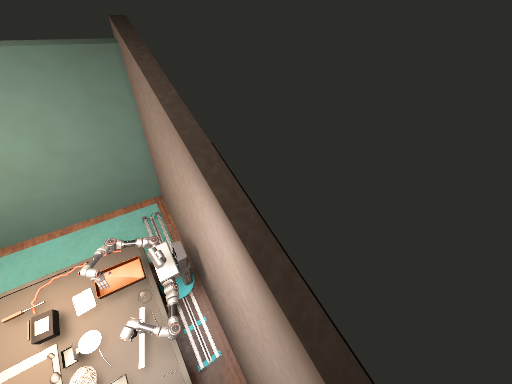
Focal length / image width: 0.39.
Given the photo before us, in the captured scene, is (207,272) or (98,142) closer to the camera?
(207,272)

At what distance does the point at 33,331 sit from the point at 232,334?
5.672 ft

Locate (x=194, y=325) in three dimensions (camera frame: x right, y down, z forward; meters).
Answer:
(-0.798, 1.731, 2.795)

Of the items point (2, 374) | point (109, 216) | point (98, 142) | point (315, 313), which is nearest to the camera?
point (315, 313)

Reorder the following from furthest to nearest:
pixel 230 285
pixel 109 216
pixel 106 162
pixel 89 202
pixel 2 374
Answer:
pixel 109 216
pixel 89 202
pixel 106 162
pixel 2 374
pixel 230 285

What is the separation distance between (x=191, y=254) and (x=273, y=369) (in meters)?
1.984

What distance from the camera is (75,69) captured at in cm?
189.3

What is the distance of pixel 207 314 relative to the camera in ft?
9.568

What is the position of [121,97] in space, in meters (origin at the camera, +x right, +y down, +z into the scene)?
(-1.413, -0.993, 2.264)

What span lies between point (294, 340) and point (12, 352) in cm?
260.0

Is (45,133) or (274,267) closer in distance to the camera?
(274,267)

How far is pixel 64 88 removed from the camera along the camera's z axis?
1953 millimetres

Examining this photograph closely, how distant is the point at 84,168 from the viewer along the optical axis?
2.652 meters

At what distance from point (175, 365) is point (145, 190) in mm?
2471

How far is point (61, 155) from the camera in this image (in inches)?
94.01

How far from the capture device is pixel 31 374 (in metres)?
1.773

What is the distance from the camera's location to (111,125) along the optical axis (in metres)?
2.430

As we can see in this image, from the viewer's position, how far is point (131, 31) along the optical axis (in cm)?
177.1

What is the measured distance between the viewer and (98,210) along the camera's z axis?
330.4 cm

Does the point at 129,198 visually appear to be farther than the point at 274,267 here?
Yes

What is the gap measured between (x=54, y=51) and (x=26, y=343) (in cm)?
249.6

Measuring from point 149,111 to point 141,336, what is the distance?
204.5cm

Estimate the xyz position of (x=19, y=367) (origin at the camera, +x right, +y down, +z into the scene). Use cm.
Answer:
(-196.4, 145.7, 179.0)
